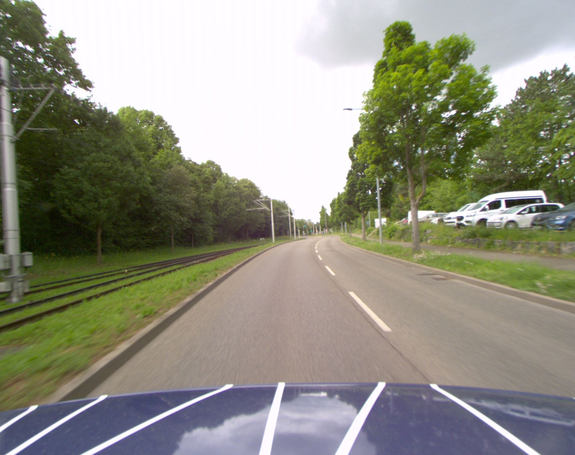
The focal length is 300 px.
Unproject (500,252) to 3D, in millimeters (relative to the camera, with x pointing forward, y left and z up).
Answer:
(13351, -9433, -1138)

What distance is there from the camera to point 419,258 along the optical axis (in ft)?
45.7

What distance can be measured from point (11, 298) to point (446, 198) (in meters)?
65.7

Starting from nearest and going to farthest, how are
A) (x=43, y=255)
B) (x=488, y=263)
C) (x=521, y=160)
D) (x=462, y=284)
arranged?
1. (x=462, y=284)
2. (x=488, y=263)
3. (x=43, y=255)
4. (x=521, y=160)

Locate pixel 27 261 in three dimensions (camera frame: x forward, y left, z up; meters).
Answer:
(10.01, 8.97, -1.16)

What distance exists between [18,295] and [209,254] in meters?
21.2

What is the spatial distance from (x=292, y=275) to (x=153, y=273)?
30.0 feet

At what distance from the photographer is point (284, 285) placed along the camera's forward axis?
31.2 ft

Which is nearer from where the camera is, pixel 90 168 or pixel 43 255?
pixel 90 168

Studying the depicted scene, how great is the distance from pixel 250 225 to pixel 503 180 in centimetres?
4295

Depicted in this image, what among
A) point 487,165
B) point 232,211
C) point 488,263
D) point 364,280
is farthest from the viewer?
point 232,211

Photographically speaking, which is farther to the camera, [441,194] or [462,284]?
[441,194]

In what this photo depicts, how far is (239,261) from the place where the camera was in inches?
619

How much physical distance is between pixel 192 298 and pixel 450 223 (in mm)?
20963

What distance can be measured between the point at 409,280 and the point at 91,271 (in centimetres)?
1904

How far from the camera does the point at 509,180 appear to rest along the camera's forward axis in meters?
34.3

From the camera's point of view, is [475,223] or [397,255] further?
[475,223]

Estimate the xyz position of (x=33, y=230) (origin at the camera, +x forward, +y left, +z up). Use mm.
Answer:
(21645, 18921, -248)

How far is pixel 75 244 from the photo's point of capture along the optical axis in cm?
2372

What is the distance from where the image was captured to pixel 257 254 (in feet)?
69.0

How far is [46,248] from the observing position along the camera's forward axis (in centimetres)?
2197

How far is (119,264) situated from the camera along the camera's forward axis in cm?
2248

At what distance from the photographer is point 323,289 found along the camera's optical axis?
875cm
